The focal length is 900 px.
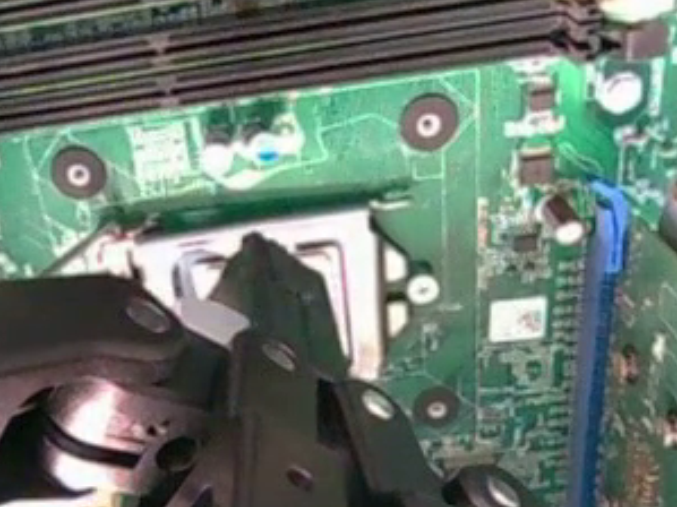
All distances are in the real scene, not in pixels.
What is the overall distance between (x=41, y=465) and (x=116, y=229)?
0.095 metres

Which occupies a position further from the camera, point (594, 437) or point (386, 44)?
point (594, 437)

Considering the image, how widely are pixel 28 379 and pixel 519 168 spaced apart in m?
0.134

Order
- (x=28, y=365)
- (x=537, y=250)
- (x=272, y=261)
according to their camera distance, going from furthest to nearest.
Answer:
(x=537, y=250) > (x=272, y=261) > (x=28, y=365)

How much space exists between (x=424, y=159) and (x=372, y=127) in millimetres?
14

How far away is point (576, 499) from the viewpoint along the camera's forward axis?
239mm

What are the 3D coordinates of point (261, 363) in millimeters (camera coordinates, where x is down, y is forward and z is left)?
(15, 120, 10)

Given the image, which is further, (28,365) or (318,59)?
(318,59)

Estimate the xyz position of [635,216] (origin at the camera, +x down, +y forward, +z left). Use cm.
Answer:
(-0.7, 19.2, -5.9)

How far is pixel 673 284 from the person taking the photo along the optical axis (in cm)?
17.6

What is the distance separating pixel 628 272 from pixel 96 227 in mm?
114

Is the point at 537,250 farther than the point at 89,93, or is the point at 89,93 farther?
the point at 537,250

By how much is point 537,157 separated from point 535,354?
0.052 metres

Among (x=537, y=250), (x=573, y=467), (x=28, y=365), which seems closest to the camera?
(x=28, y=365)

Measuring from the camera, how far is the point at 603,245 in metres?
0.201

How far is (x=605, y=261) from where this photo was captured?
0.658 feet

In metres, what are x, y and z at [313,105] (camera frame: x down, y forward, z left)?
(-0.030, 0.192, 0.006)

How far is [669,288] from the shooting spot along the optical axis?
178 millimetres

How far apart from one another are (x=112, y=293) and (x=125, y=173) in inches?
3.32

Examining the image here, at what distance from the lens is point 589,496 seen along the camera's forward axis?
234 mm

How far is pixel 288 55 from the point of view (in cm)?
18.2

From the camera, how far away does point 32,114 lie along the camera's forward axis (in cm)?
18.1

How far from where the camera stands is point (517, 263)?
0.214m
